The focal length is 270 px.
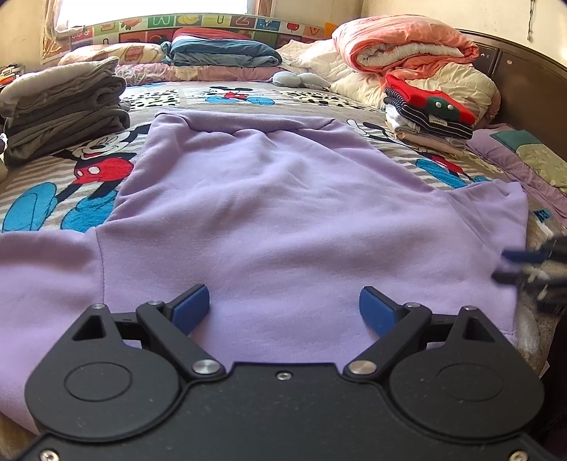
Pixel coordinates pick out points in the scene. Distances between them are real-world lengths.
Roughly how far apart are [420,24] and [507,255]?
3.305 ft

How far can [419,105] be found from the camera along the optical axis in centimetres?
46.4

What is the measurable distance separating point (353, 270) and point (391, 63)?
961mm

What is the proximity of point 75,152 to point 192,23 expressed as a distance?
140.4 centimetres

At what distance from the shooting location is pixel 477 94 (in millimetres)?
662

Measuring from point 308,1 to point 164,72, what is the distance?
3.830 ft

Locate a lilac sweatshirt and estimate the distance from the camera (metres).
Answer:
(284,199), 0.223 metres

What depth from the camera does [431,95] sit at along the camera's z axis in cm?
47.5

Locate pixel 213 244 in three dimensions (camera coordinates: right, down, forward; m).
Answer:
(-0.047, 0.011, 0.168)

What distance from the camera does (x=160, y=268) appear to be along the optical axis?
0.142 meters

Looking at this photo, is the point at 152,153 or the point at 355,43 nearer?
the point at 152,153

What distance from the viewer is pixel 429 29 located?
695mm

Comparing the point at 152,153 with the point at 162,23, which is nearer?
the point at 152,153

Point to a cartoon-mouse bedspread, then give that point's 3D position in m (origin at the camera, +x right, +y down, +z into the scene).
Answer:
(96,167), at (-0.228, -0.073, 0.254)

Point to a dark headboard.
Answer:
(525, 78)

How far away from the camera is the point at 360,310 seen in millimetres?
142

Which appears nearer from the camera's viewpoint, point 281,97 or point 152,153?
point 152,153

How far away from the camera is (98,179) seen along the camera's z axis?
0.232m

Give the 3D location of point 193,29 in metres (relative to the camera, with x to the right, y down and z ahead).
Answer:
(-0.516, -1.118, 1.115)

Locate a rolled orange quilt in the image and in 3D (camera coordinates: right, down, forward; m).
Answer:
[408, 43], at (0.463, -0.695, 0.733)

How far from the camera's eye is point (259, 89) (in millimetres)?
837
